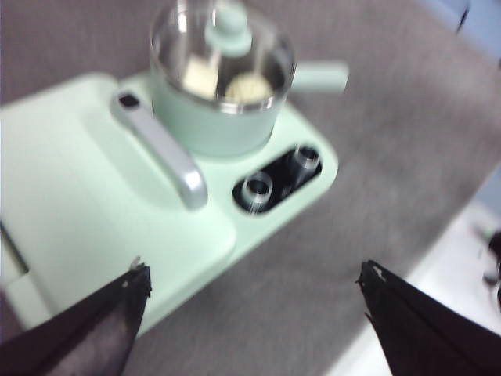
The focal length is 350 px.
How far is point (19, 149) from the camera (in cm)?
33.7
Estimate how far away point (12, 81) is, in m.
0.479
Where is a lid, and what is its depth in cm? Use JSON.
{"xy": [218, 51], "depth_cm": 36.0}
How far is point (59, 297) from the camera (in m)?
0.282
